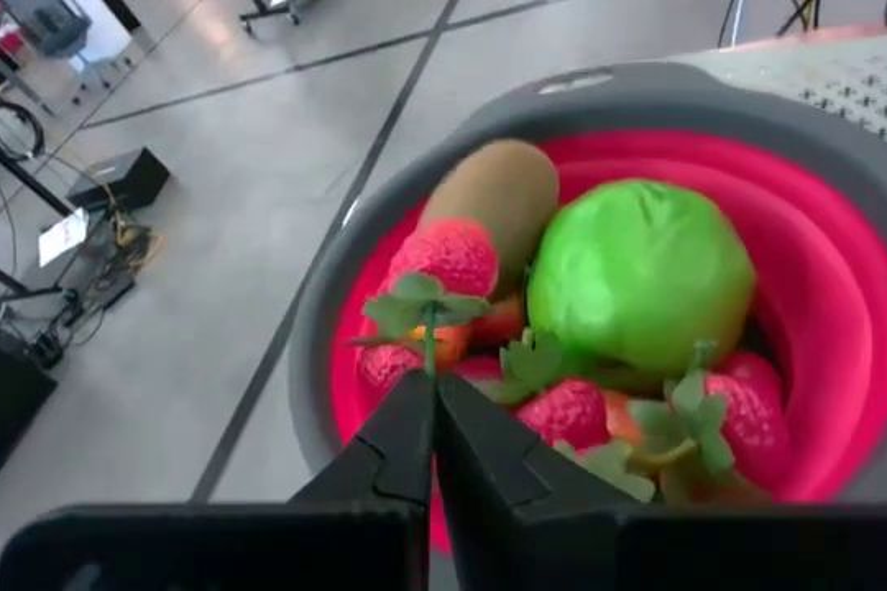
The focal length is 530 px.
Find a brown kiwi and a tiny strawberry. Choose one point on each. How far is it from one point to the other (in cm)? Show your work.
Brown kiwi: pixel (500, 189), depth ≈ 21.1 cm
Tiny strawberry: pixel (565, 416), depth ≈ 16.6 cm
Offset across the image ≈ 8.1 cm
Depth offset = 21.1 − 16.6 = 4.5 cm
Distance = √(offset across the image² + depth offset²) = √(8.1² + 4.5²) = 9.3 cm
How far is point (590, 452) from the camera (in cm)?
15.3
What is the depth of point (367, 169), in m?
2.171
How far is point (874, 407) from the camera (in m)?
0.133
